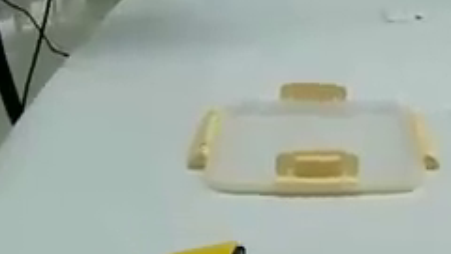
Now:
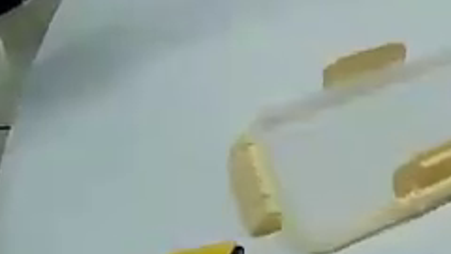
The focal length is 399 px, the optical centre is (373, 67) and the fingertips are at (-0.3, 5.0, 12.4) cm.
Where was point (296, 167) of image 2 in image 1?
[235, 139]
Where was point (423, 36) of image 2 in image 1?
[384, 91]
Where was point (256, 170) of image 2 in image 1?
[208, 128]
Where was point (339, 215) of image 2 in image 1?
[239, 174]
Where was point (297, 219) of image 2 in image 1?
[214, 166]
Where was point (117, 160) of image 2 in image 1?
[134, 99]
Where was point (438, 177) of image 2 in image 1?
[308, 174]
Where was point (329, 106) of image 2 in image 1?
[281, 113]
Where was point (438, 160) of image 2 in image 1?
[308, 160]
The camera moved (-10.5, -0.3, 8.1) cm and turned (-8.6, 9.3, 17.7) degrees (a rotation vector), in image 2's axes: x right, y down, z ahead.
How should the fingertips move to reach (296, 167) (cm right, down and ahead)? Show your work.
In image 1: (235, 139)
Lens distortion: small
Corrected for the turn = (235, 139) rotated by (8.6, -9.3, -17.7) degrees = (184, 132)
Shift in x = 184 - 296 = -112 px
Pixels from centre = 184 - 373 = -189 px
Depth = (focal length * move right - pixels from centre * move ahead) / shift = (399 * (-10.5) - (-189) * 8.1) / (-112) = (-4189.5 - (-1530.9)) / (-112) = -2658.6 / (-112) = 23.7 cm
Right of the camera ≈ -4.7 cm
Down from the camera ≈ 6.2 cm
Offset = (right, down, depth) - fingertips = (-4.7, 6.2, 23.7) - (-0.3, 5.0, 12.4) = (-4.4, 1.2, 11.3) cm
Would the fingertips close on that exact spot? no
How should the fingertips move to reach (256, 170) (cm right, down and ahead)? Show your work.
In image 1: (208, 128)
Lens distortion: too large to triangulate
Depth ≈ 21.5 cm
Right of the camera ≈ -6.6 cm
Down from the camera ≈ 5.8 cm
Offset = (right, down, depth) - fingertips = (-6.6, 5.8, 21.5) - (-0.3, 5.0, 12.4) = (-6.3, 0.8, 9.1) cm
Would the fingertips close on that exact spot? no
